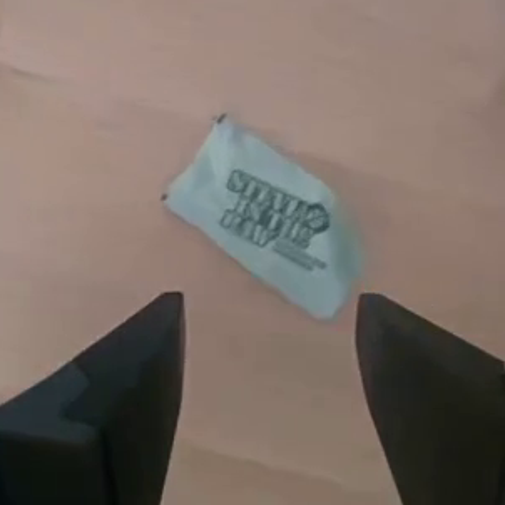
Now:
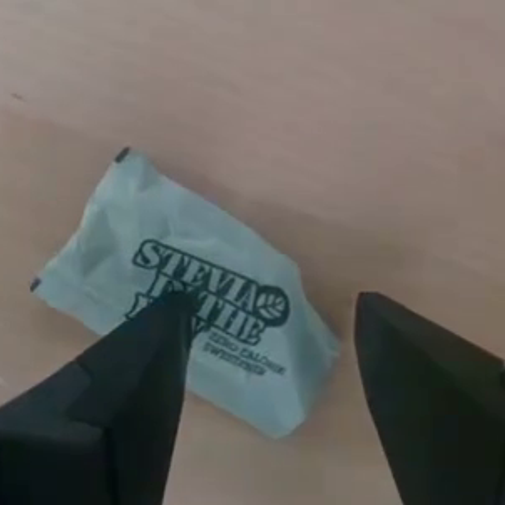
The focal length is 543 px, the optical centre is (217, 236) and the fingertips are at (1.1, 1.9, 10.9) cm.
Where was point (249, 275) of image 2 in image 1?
[301, 197]
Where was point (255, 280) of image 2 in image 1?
[305, 200]
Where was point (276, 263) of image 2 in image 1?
[319, 190]
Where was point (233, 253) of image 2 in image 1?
[290, 183]
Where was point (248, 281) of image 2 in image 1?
[300, 202]
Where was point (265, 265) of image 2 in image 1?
[311, 191]
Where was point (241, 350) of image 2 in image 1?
[297, 251]
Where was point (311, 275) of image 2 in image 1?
[343, 199]
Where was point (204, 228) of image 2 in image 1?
[271, 166]
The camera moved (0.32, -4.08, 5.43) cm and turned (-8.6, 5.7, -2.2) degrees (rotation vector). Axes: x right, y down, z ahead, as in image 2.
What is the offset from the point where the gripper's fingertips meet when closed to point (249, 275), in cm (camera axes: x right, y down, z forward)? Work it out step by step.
Match in image 1: (301, 197)
Lens distortion: small
Corrected for the turn = (301, 197) rotated by (8.6, -5.7, 2.2) degrees = (251, 117)
Disparity in y = 117 - 275 = -158 px
Pixels from centre = 117 - 236 = -119 px
Depth = (focal length · move down - pixels from centre · move ahead) / disparity = (543 · (-4.08) - (-119) · 5.43) / (-158) = (-2215.44 - (-646.17)) / (-158) = -1569.27 / (-158) = 9.9 cm
Right of the camera = (x - centre x) · depth / focal length = (249 - 217) · 9.9 / 543 = 0.6 cm
Down from the camera = (y - centre y) · depth / focal length = (275 - 236) · 9.9 / 543 = 0.7 cm
From the fingertips = (right, down, depth) - fingertips = (0.6, 0.7, 9.9) - (1.1, 1.9, 10.9) = (-0.5, -1.2, -1.0) cm
If I closed now, would that point be between the fingertips? maybe
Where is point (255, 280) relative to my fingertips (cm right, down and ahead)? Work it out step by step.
Match in image 1: (305, 200)
Lens distortion: small
Corrected for the turn = (305, 200) rotated by (8.6, -5.7, 2.2) degrees = (254, 120)
Disparity in y = 120 - 280 = -160 px
Pixels from centre = 120 - 236 = -116 px
Depth = (focal length · move down - pixels from centre · move ahead) / disparity = (543 · (-4.08) - (-116) · 5.43) / (-160) = (-2215.44 - (-629.88)) / (-160) = -1585.56 / (-160) = 9.9 cm
Right of the camera = (x - centre x) · depth / focal length = (255 - 217) · 9.9 / 543 = 0.7 cm
Down from the camera = (y - centre y) · depth / focal length = (280 - 236) · 9.9 / 543 = 0.8 cm
From the fingertips = (right, down, depth) - fingertips = (0.7, 0.8, 9.9) - (1.1, 1.9, 10.9) = (-0.4, -1.1, -1.0) cm
If I closed now, would that point be between the fingertips? maybe
